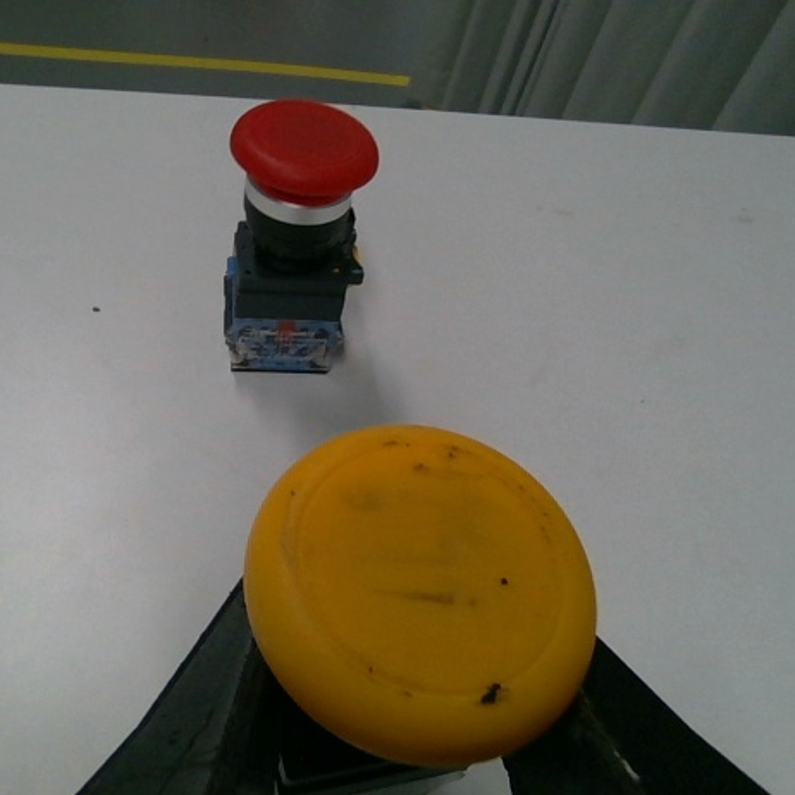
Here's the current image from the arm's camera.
Input: If the red cap near (307, 154) and the yellow button near (419, 580) were slid sideways until both sat on one line of sight from the camera, which would block the view of the other, the yellow button near (419, 580) or the red cap near (307, 154)?
(A) the yellow button (B) the red cap
Output: A
Input: Switching sharp focus from the yellow button near (419, 580) to the red cap near (307, 154), should the focus distance move nearer or farther?
(A) farther (B) nearer
Output: A
